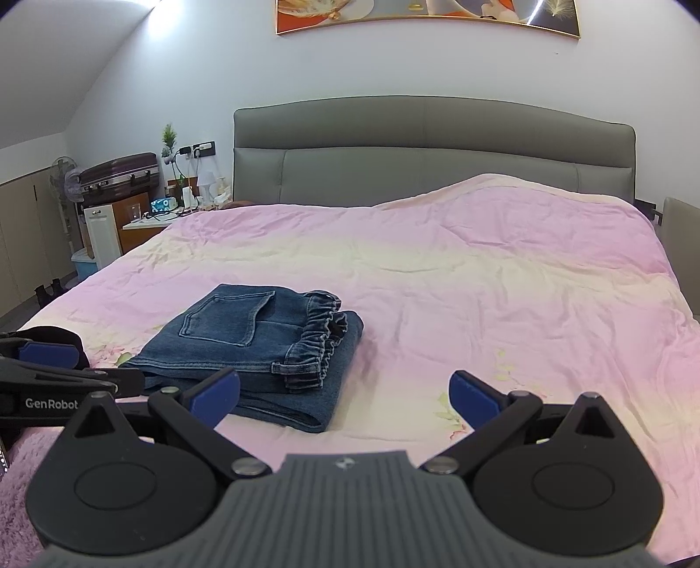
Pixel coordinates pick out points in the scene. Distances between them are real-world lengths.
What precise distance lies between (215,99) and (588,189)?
199.5 cm

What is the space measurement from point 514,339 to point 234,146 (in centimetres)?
164.6

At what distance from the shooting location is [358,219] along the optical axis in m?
0.92

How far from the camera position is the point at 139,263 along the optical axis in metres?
0.81

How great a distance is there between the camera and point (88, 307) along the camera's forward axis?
0.59 meters

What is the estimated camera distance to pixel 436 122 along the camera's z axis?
1.14 metres

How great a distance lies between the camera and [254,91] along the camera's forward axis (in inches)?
58.34

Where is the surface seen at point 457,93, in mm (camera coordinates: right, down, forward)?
(478, -892, 1198)

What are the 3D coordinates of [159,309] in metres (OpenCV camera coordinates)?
(-0.398, 0.034, 0.593)

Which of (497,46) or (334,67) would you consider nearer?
(497,46)

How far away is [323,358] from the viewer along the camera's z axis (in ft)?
1.31

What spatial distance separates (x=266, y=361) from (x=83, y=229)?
2.73 meters

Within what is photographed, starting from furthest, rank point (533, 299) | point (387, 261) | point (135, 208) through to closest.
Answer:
point (135, 208) > point (387, 261) > point (533, 299)

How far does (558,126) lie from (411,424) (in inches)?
51.04

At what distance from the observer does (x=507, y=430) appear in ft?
0.22

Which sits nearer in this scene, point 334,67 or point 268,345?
point 268,345

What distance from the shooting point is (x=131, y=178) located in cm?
165.6

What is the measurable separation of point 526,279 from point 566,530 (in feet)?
2.05

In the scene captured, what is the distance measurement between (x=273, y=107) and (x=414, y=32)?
0.78 m

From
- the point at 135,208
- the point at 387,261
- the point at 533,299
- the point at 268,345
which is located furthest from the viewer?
the point at 135,208

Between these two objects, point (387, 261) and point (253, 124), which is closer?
point (387, 261)

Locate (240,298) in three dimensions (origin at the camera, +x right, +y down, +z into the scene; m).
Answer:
(-0.189, 0.009, 0.534)

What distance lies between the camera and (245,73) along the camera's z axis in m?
1.45
